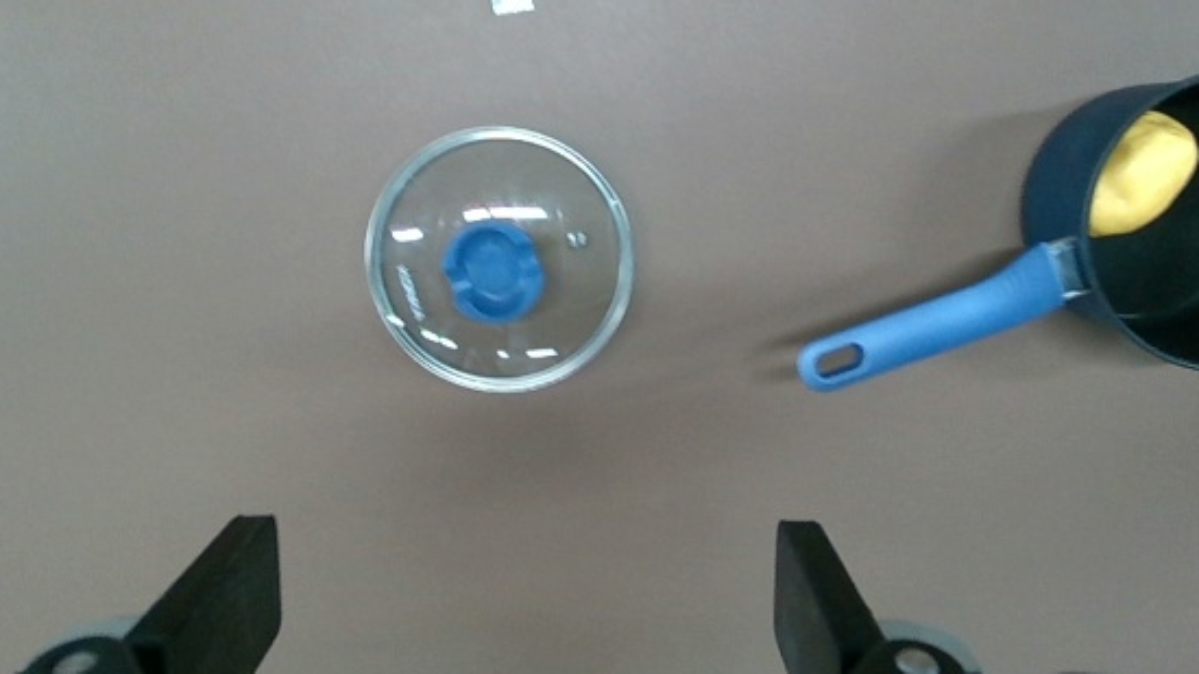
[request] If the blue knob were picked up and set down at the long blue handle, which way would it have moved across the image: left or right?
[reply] right
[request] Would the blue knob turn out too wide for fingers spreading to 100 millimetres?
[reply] No
